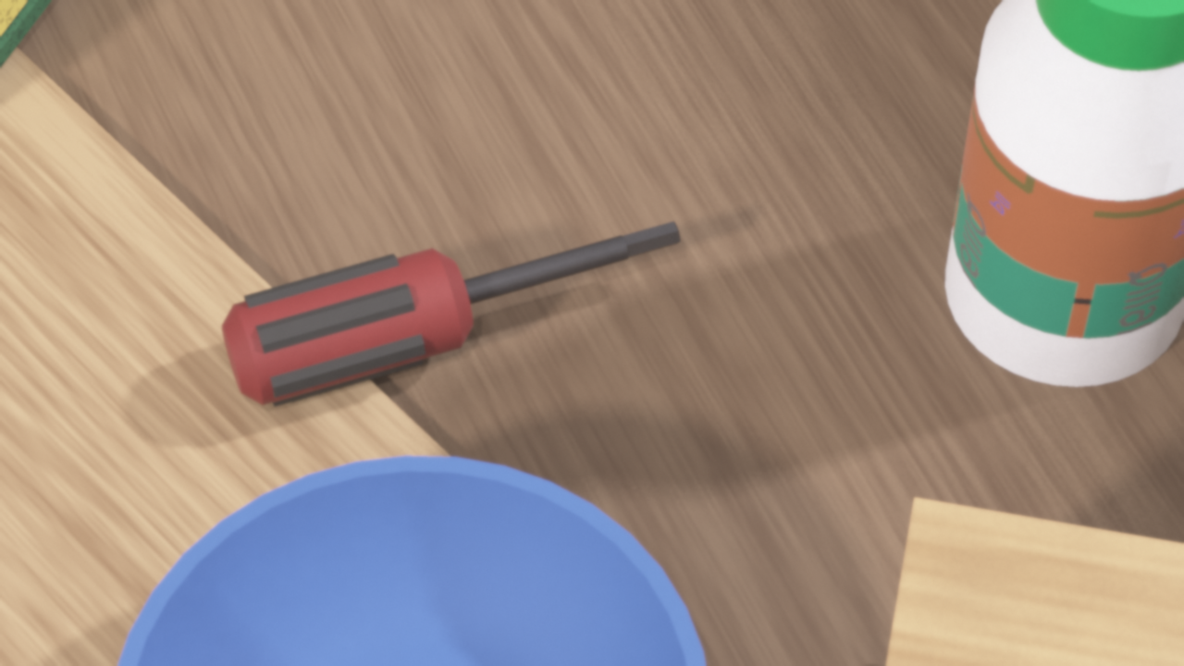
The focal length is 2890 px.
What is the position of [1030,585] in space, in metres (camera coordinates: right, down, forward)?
(0.066, 0.038, 0.431)

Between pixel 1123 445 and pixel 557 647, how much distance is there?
0.11 meters

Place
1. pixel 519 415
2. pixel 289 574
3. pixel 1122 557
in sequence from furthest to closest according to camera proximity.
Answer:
1. pixel 519 415
2. pixel 289 574
3. pixel 1122 557

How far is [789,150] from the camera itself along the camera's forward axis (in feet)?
1.78

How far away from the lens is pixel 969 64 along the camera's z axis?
556 millimetres

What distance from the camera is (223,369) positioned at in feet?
1.68

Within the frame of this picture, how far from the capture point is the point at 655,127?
547 mm

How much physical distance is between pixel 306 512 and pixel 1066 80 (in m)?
0.14

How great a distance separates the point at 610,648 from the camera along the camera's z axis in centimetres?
46.6

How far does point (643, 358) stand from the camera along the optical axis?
517mm

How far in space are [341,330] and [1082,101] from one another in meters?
0.13

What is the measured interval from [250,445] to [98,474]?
0.03 meters

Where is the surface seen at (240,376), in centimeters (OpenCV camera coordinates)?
(-6.1, 0.8, 49.7)

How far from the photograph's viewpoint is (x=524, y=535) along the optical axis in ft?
1.55

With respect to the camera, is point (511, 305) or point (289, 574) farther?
point (511, 305)

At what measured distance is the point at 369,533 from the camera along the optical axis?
475mm

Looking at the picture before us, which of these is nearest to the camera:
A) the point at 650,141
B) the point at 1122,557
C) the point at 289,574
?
the point at 1122,557

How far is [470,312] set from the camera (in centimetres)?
50.4

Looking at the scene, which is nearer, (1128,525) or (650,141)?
(1128,525)

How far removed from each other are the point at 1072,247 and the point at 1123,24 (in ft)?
0.16

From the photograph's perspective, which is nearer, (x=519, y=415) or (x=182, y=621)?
(x=182, y=621)

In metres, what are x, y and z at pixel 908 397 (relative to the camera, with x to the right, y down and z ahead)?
(0.056, 0.011, 0.512)

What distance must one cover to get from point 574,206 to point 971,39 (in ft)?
0.28
